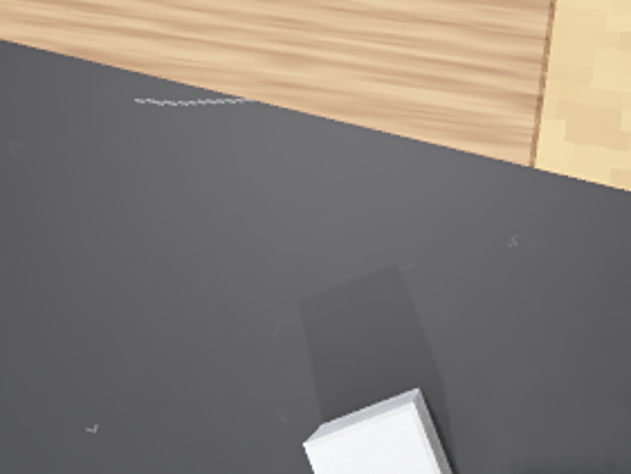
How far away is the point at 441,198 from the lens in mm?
268

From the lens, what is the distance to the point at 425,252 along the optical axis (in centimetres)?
26.8

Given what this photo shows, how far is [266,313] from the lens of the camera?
27.5 cm

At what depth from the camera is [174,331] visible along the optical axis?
10.96 inches

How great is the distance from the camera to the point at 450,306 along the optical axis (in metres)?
0.27

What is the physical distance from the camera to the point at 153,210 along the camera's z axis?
0.28 metres

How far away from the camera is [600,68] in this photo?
0.85 metres

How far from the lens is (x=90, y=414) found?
0.922 ft

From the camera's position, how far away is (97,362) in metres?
0.28
